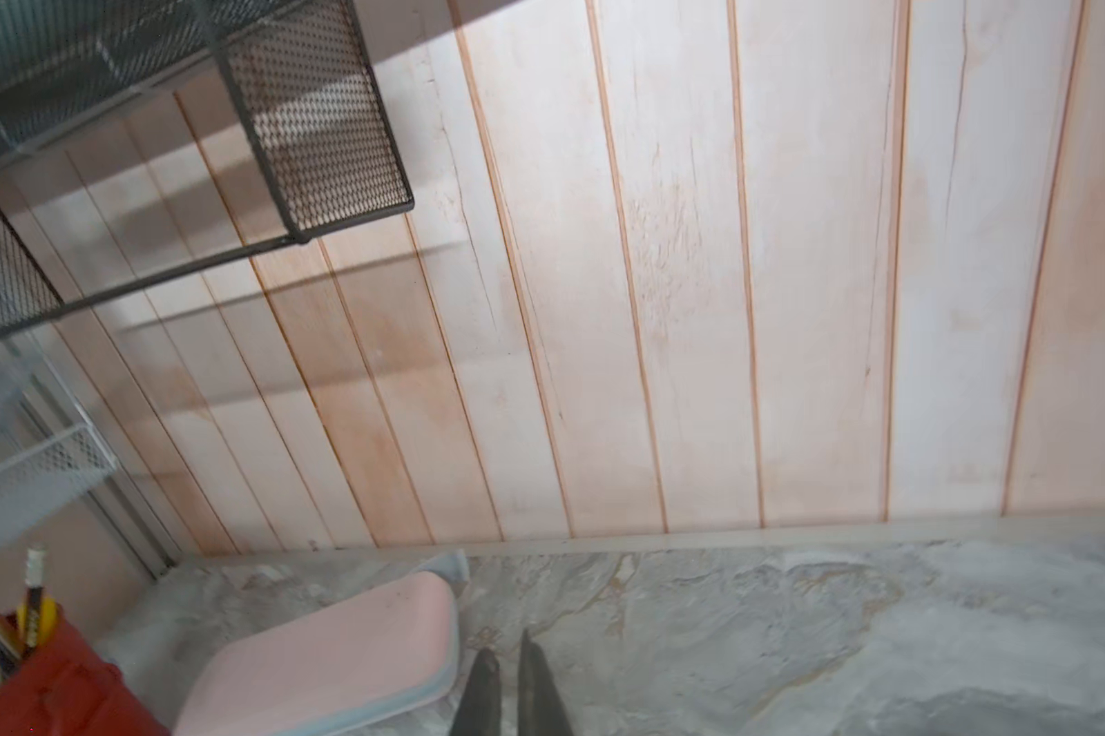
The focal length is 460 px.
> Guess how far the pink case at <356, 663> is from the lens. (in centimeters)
Close to 27.8 centimeters.
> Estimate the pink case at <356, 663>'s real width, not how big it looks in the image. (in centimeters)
Best guess: 7.7 centimeters.
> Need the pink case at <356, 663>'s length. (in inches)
Best guess, 6.8 inches.
